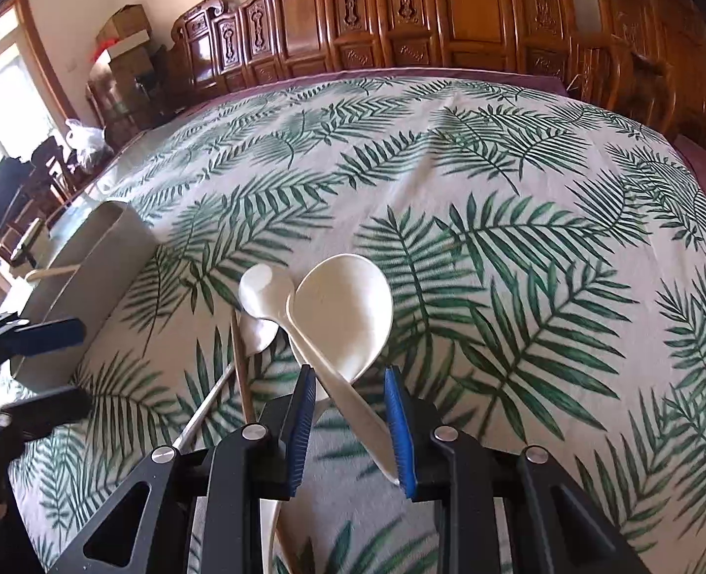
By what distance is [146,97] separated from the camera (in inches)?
47.37

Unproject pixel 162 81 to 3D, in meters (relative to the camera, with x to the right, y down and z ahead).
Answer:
(-1.169, -1.296, 1.276)

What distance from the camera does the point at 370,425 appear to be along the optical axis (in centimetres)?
11.3

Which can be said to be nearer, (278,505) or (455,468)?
(455,468)

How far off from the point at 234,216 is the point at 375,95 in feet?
0.918

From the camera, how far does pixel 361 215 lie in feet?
0.672

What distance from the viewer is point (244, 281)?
0.570 feet

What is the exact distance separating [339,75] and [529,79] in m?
0.657

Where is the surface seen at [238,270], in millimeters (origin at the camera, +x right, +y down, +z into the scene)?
(-78, -12, 198)

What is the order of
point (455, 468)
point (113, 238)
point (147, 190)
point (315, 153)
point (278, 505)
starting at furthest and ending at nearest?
point (147, 190)
point (315, 153)
point (113, 238)
point (278, 505)
point (455, 468)

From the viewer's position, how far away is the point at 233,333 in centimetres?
16.2

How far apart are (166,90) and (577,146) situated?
2.089 meters

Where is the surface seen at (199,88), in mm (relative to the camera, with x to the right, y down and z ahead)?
(-884, -1174, 1326)

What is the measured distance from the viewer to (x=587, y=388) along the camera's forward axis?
10.4 cm

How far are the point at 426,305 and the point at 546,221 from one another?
0.107m

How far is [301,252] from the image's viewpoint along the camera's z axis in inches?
7.64

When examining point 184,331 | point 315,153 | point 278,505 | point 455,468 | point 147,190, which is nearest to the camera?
point 455,468

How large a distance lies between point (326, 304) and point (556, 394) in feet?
0.383

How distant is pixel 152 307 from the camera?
19.8 cm

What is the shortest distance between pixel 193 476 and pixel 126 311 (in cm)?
20.9

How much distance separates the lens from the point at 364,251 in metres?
0.183

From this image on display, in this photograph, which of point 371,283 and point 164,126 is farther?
point 164,126
